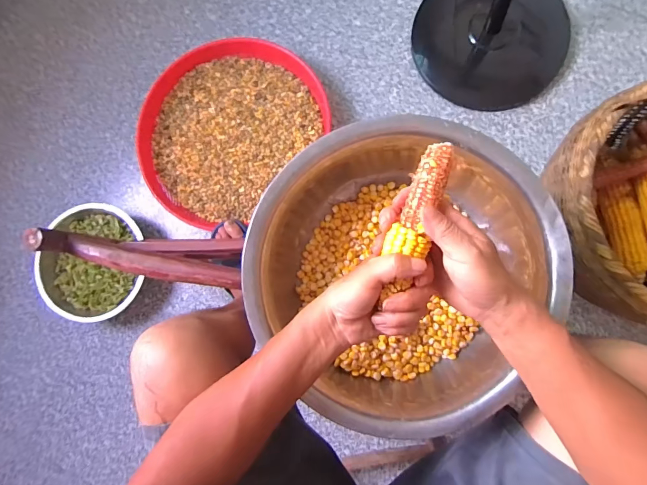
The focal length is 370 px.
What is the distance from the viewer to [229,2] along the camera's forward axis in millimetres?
1013

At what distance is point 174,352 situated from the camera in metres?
0.383

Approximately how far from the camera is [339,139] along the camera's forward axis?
0.413 meters

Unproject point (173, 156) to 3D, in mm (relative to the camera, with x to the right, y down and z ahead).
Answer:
(-378, -214, 951)

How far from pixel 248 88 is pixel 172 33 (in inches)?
10.87

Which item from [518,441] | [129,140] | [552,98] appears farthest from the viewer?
[129,140]

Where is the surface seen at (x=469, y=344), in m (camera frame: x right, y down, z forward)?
(0.190, 0.132, 0.470)

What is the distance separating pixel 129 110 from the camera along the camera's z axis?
3.361 feet

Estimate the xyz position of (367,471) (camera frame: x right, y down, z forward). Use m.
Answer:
(0.099, 0.516, 0.810)

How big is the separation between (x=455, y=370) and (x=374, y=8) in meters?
0.904

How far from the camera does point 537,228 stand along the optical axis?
1.322 feet

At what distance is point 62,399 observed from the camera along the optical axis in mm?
888

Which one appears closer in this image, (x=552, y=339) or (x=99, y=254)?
(x=552, y=339)

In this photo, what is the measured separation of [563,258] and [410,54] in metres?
0.732

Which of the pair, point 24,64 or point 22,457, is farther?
point 24,64

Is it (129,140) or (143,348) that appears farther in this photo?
(129,140)

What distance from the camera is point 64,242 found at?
22.24 inches

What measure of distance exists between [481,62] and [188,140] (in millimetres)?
800

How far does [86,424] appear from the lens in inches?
34.12

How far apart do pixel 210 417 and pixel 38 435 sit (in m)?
0.856

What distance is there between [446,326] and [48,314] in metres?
0.957

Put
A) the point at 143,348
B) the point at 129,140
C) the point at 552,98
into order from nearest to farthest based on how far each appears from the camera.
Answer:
the point at 143,348 → the point at 552,98 → the point at 129,140

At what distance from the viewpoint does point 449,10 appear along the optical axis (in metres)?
1.116
